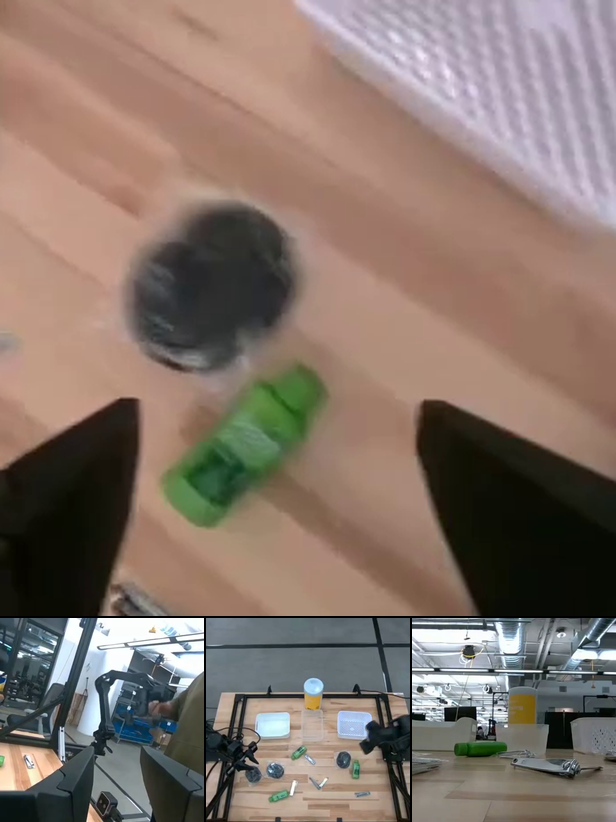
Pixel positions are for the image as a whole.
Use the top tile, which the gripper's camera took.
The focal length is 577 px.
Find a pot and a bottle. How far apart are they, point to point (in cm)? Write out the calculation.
Pot: pixel (211, 282), depth ≈ 30.4 cm
Bottle: pixel (243, 442), depth ≈ 28.6 cm
Offset across the image ≈ 8.2 cm
Depth offset = 30.4 - 28.6 = 1.8 cm
Distance = √(offset across the image² + depth offset²) = √(8.2² + 1.8²) = 8.4 cm
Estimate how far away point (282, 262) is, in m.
0.292
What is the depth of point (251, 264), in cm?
29.7
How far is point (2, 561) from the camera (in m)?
0.057
